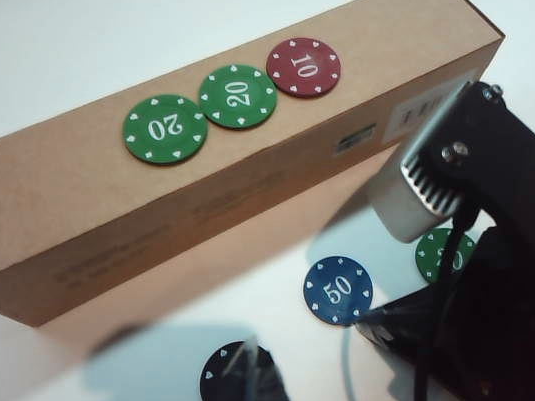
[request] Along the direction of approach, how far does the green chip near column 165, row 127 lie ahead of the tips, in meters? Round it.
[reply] Around 0.14 meters
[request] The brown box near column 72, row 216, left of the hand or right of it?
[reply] Left
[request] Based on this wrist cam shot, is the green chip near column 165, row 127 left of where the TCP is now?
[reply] Yes
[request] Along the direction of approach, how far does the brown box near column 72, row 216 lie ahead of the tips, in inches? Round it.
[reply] Around 4 inches
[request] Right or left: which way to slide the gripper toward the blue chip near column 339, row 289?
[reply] Right
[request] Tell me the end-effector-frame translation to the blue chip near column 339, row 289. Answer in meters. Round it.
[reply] 0.03 meters right; 0.09 meters down; 0.13 meters forward
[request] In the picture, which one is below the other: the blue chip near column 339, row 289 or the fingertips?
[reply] The fingertips
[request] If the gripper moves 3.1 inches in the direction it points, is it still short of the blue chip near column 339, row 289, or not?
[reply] Yes
